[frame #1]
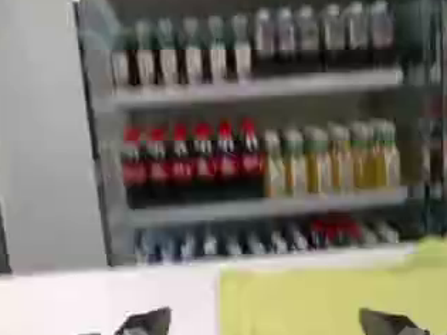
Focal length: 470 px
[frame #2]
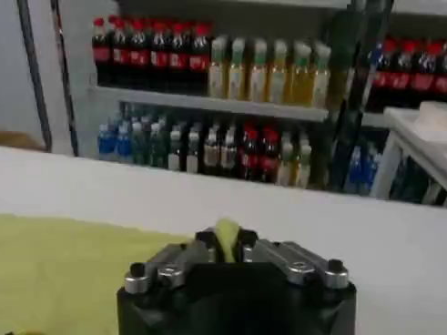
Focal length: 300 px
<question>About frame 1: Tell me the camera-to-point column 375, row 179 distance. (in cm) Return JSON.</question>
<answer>{"value_cm": 143}</answer>
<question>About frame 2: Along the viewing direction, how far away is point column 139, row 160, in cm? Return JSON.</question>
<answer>{"value_cm": 116}</answer>
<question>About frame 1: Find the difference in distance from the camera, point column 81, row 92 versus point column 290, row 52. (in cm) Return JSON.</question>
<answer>{"value_cm": 56}</answer>
